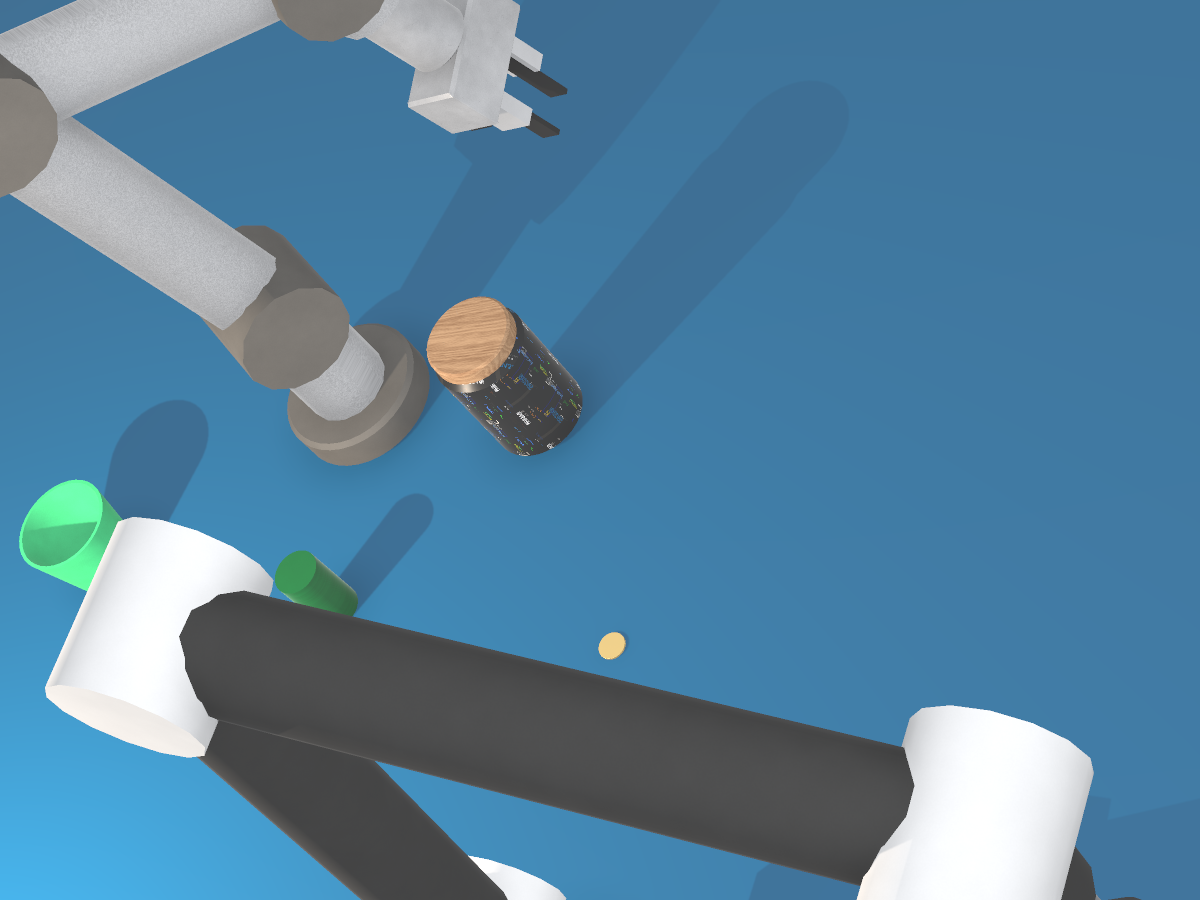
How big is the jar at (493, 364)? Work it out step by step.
Actual span ≈ 14.2 cm
Opposite edges: (444, 313), (564, 437)
Apparent span = √((564 − 444)² + (437 − 313)²) = 173 px
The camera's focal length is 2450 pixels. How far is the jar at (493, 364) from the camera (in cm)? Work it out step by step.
Distance from the camera = focal length × actual span / apparent span = 2450 × 14.2 / 173 = 201.1 cm
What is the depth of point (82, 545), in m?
2.15
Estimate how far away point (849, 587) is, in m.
1.79
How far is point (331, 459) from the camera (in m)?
2.07
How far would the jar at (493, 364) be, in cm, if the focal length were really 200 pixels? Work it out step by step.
Distance from the camera = focal length × actual span / apparent span = 200 × 14.2 / 173 = 16.4 cm
